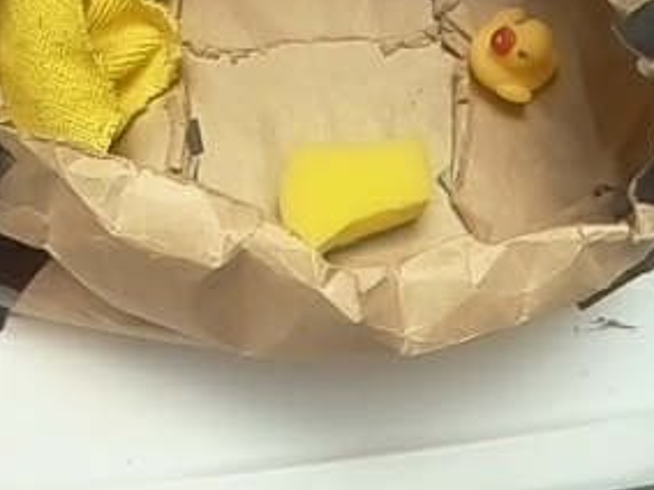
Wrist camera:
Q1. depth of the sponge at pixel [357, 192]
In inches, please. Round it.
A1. 11 in

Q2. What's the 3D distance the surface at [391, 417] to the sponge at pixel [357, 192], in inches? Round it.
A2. 3 in

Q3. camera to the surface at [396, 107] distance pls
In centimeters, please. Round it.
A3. 30 cm

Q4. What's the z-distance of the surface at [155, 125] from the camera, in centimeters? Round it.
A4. 29 cm

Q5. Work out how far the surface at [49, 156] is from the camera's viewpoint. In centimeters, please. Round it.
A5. 18 cm

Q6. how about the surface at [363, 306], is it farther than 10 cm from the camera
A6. Yes

